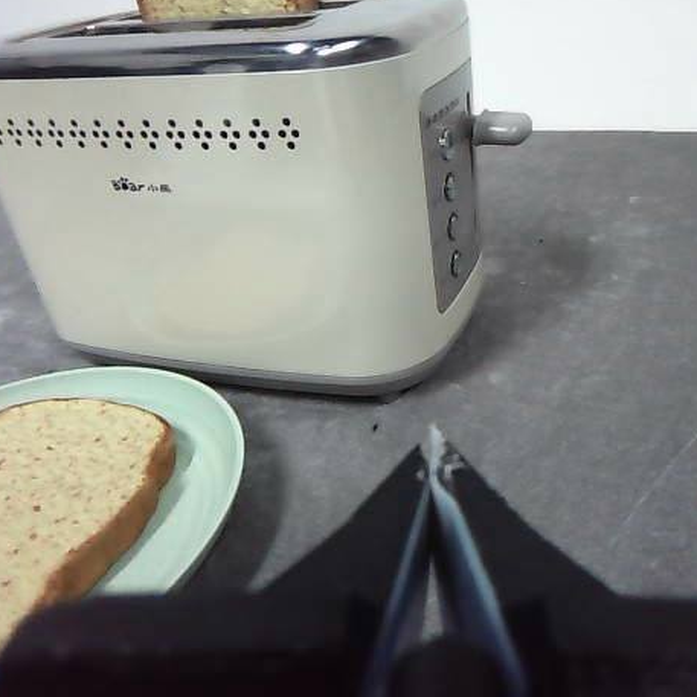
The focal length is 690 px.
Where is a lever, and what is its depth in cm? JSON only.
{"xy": [499, 125], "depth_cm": 34.8}
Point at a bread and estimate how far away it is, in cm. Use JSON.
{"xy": [32, 491], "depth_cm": 29.1}
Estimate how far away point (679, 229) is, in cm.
51.3
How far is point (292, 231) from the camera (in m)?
0.304
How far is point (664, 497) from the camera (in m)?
0.290
